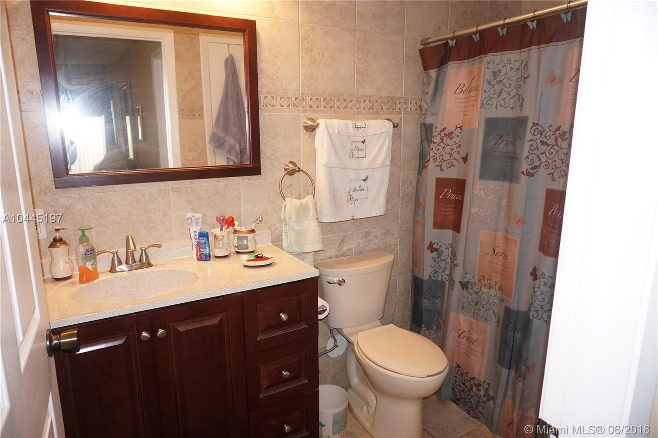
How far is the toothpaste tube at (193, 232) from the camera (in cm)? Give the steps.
Edge pixels: (194, 212), (194, 257)
Actual span ≈ 19.4 cm
Span in the image = 257 − 212 = 45 px
Focal length ≈ 440 px
Distance = focal length × actual span / span in the image = 440 × 19.4 / 45 = 189.7 cm
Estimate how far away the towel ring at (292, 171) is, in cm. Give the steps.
Edge pixels: (285, 163), (285, 199)
Actual span ≈ 17.1 cm
Span in the image = 199 − 163 = 36 px
Distance = focal length × actual span / span in the image = 440 × 17.1 / 36 = 209.0 cm
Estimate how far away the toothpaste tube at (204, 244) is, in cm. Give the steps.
Edge pixels: (203, 231), (203, 261)
Actual span ≈ 12.7 cm
Span in the image = 261 − 231 = 30 px
Distance = focal length × actual span / span in the image = 440 × 12.7 / 30 = 186.3 cm
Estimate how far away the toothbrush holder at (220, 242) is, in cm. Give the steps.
Edge pixels: (219, 228), (219, 257)
Actual span ≈ 12.6 cm
Span in the image = 257 − 228 = 29 px
Distance = focal length × actual span / span in the image = 440 × 12.6 / 29 = 191.2 cm
